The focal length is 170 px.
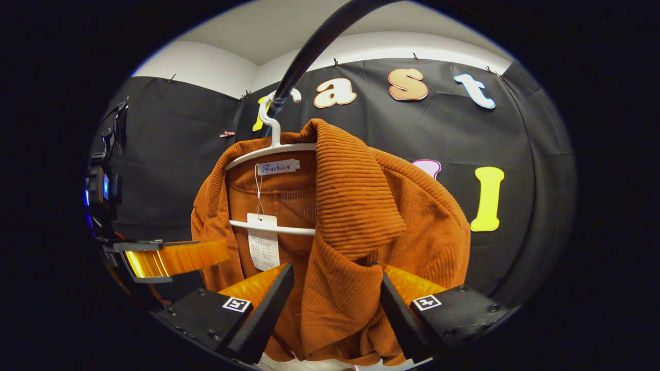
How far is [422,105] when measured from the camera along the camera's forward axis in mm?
546

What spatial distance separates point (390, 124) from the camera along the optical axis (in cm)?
59.9

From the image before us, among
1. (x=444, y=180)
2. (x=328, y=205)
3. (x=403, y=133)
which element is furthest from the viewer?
(x=403, y=133)

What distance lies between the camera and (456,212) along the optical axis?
10.2 cm

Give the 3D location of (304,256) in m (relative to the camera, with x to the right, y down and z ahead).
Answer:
(-0.028, 0.079, 0.159)

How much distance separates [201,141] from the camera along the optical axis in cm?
77.4

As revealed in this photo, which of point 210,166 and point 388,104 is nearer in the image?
point 388,104

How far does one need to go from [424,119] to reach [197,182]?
1.27 metres

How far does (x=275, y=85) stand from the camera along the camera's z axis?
87.9 centimetres

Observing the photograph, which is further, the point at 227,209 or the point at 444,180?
the point at 444,180

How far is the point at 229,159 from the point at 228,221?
0.09 meters

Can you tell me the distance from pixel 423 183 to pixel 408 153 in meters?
0.52

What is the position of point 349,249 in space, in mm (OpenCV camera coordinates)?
(11, 42, 96)

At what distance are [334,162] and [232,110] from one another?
134.3 cm

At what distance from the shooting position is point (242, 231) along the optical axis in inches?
7.32

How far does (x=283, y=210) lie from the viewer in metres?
0.17

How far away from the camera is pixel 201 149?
2.557ft
